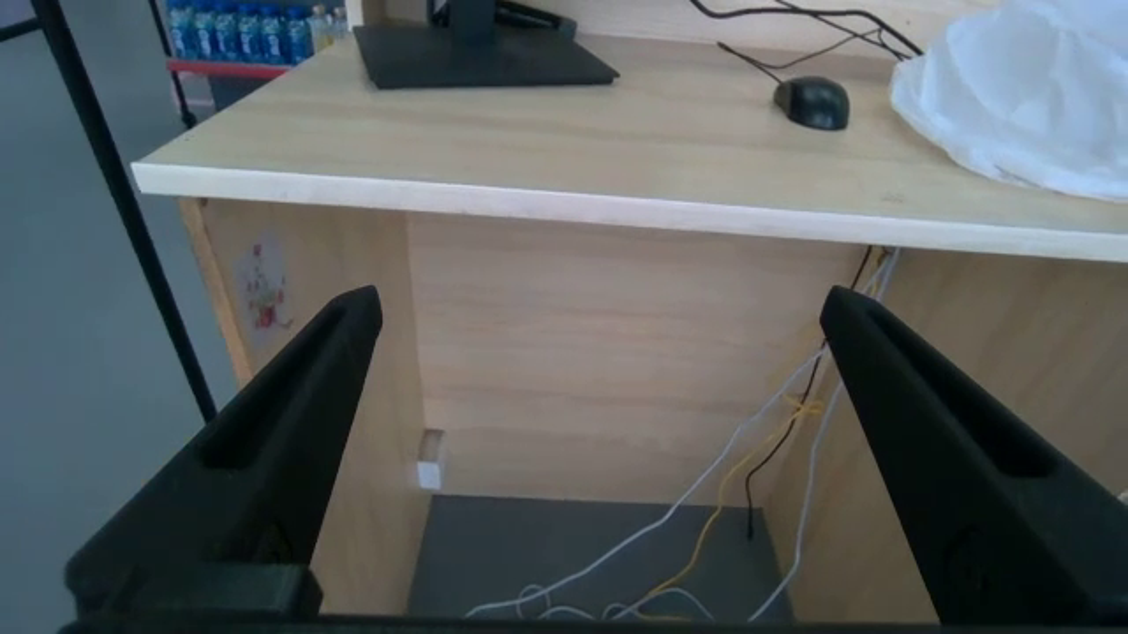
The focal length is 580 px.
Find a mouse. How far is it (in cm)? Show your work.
Pixel: (813, 99)
Edge pixels: (776, 103), (848, 103)
Apparent size = 848 - 776 = 72 px
True size: about 6.0 cm
Depth = focal length * true size / apparent size = 580 * 6.0 / 72 = 48.3 cm
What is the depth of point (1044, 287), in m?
0.624
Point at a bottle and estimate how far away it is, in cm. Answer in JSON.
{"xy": [182, 32], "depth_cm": 158.1}
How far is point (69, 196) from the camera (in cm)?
192.5
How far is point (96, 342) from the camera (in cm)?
154.0
